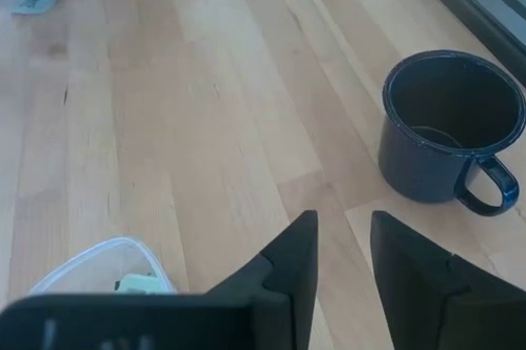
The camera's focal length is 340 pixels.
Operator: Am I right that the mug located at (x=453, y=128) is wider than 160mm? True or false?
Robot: False.
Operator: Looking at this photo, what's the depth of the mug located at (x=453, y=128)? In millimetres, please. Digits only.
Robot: 316
